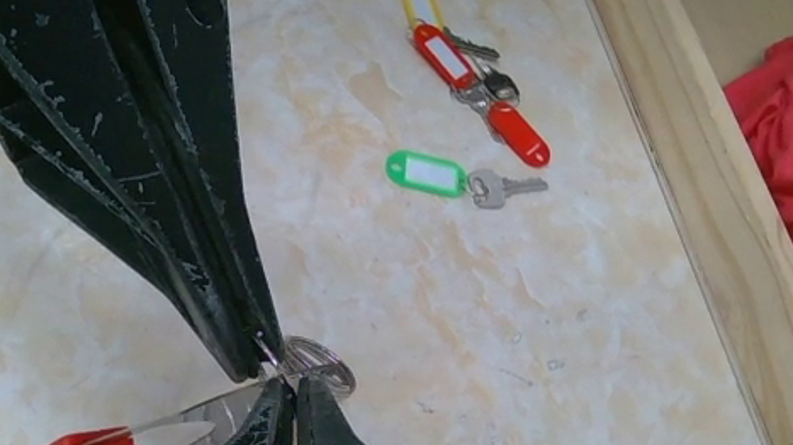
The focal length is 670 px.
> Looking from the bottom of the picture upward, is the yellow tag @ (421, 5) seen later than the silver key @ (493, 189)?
yes
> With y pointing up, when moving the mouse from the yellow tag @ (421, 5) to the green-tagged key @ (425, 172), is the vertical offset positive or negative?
negative
